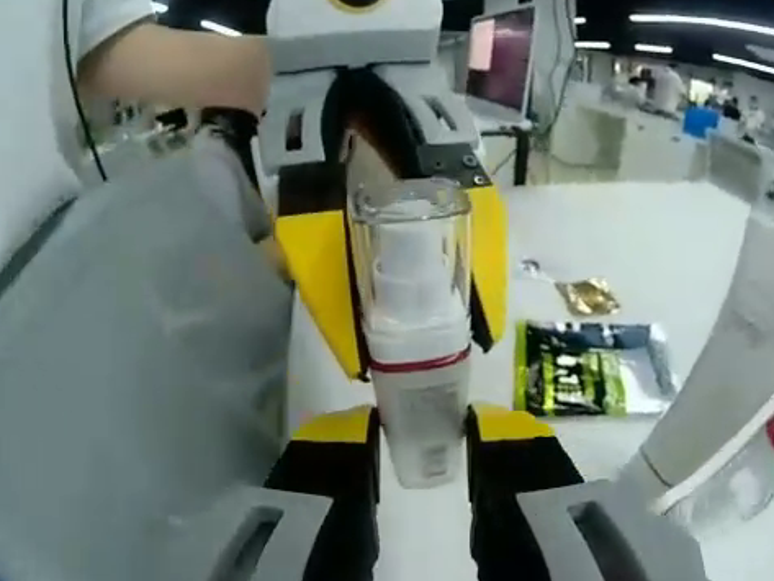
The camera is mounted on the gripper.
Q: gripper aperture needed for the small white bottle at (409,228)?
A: 2.7 cm.
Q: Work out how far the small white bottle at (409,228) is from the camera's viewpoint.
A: 7.4 cm.
